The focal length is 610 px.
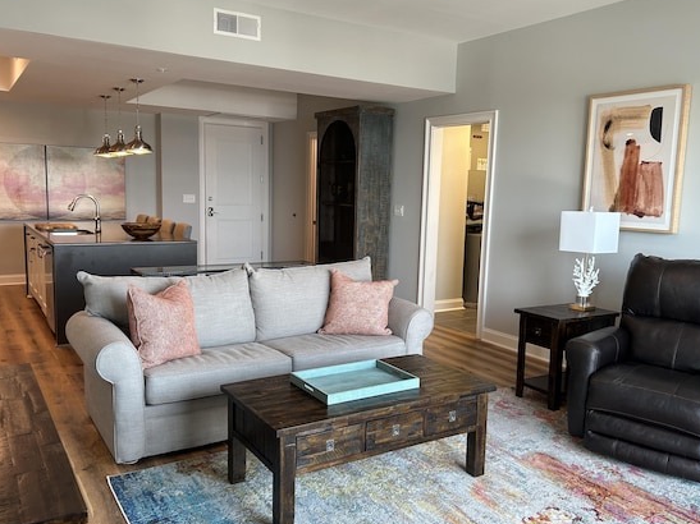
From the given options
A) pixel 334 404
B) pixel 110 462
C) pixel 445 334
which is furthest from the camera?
pixel 445 334

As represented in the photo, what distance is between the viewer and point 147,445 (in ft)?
9.96

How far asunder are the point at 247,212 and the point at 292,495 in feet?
23.9

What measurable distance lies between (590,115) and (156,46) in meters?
3.17

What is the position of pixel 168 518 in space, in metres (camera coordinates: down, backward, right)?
(1.06, -2.53, -0.75)

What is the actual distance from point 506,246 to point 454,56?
1879 millimetres

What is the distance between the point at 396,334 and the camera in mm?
3864

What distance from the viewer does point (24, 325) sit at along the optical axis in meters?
5.79

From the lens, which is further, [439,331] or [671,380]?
[439,331]

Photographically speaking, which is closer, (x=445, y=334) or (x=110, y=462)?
(x=110, y=462)

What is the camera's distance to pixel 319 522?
2.51 meters

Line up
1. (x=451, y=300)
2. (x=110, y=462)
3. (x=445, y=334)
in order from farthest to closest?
(x=451, y=300) → (x=445, y=334) → (x=110, y=462)

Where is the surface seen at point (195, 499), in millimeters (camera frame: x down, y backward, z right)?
(1047, -2684, -682)

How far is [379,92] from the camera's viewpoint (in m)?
5.80

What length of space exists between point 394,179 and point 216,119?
3.53 m

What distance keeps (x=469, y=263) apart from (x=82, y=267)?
415 centimetres

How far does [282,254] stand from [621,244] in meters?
5.81

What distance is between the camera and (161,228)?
20.3 feet

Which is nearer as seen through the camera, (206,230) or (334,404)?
(334,404)

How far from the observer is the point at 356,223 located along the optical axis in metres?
6.45

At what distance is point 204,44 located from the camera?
4.39 metres

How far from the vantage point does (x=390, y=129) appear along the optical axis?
6.51 meters

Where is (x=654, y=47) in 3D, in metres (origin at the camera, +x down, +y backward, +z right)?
(-1.48, -4.13, 2.10)
